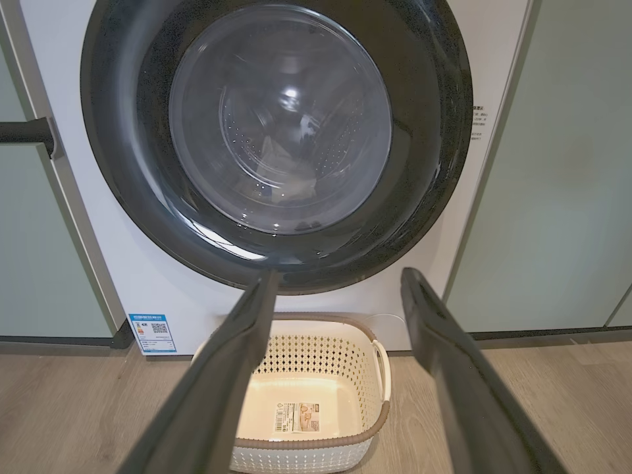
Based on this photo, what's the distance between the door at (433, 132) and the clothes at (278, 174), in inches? 9.0 in.
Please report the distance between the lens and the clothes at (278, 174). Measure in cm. 48.8 cm.
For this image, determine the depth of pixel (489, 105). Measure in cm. 41.4 cm.
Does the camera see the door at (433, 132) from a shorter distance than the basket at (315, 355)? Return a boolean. True
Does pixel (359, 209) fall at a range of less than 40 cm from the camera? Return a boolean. False
